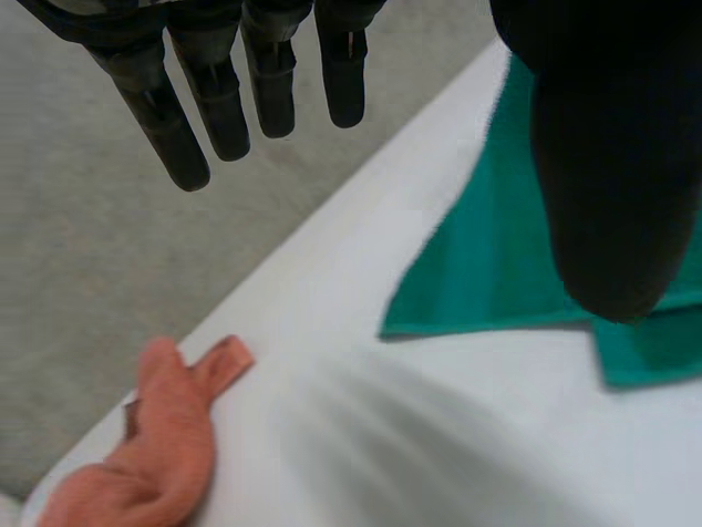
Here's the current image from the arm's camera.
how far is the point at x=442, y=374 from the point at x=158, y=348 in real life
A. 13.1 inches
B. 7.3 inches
A
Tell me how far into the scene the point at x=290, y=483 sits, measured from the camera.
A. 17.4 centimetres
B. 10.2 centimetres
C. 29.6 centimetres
C
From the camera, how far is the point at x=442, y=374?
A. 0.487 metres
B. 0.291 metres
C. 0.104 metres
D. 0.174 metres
B
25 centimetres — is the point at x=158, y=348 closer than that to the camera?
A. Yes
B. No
B
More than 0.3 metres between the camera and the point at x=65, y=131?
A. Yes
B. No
A
